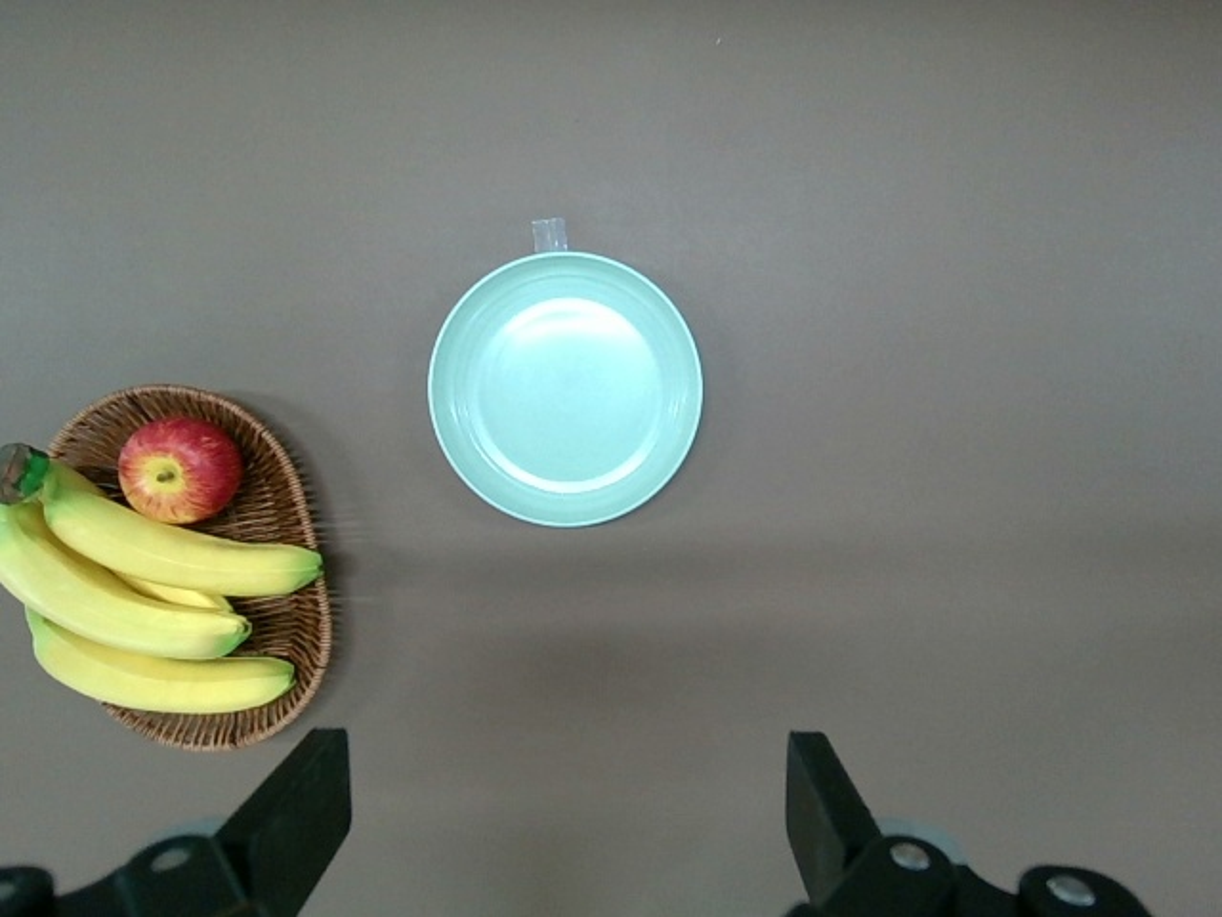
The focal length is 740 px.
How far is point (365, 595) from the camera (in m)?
0.581
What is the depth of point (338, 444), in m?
0.568
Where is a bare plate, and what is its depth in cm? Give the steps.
Position in the image: (568, 388)
Edge pixels: (466, 291), (663, 488)
Size in the image = √((663 - 466)² + (488 - 291)²) = 279 px
True size ≈ 20.0 cm
Depth = focal length × true size / size in the image = 740 × 20.0 / 279 = 53.0 cm
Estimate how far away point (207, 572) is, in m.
0.516
